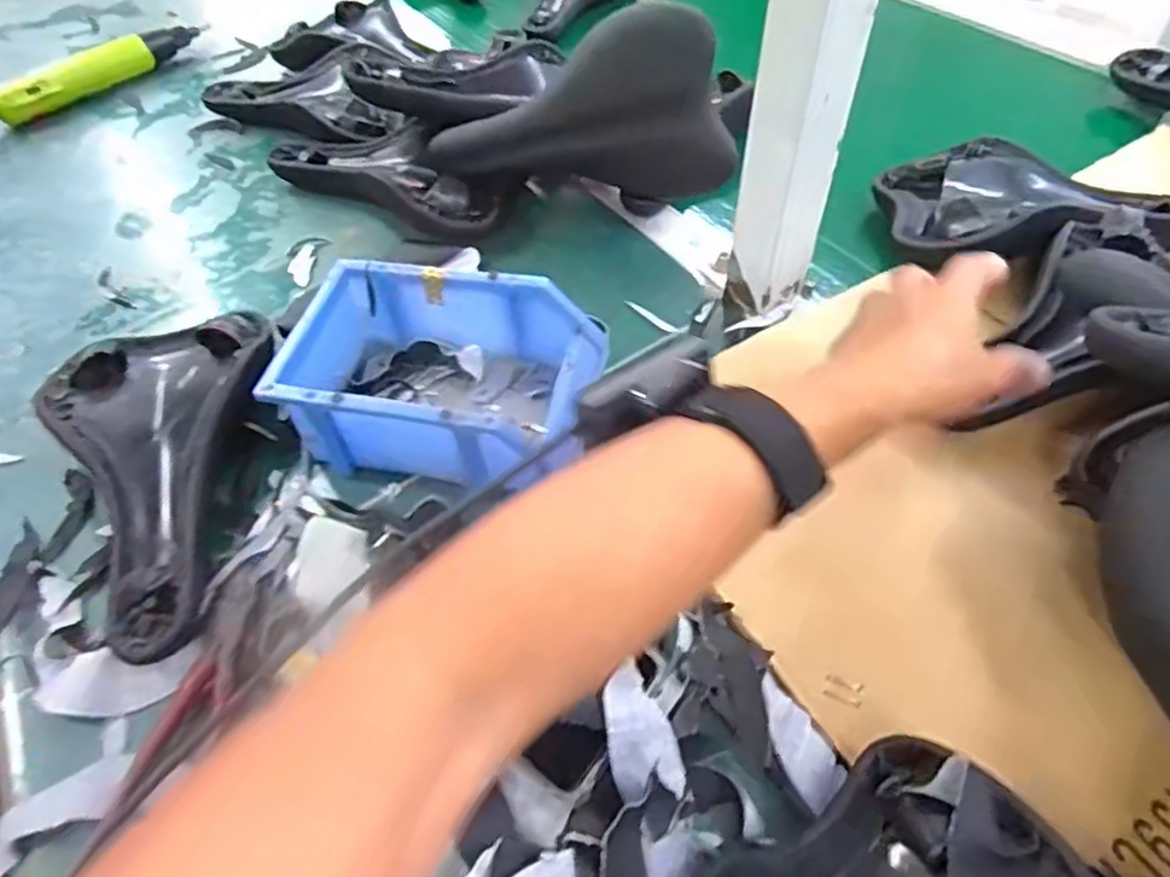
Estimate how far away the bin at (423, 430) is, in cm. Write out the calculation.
Edge pixels: (286, 339), (595, 380)
Real size ≈ 19.5 cm
Apparent size = √((595 - 286)² + (380 - 339)²) = 312 px
Focal length ≈ 730 px
Depth = focal length × real size / apparent size = 730 × 19.5 / 312 = 45.6 cm
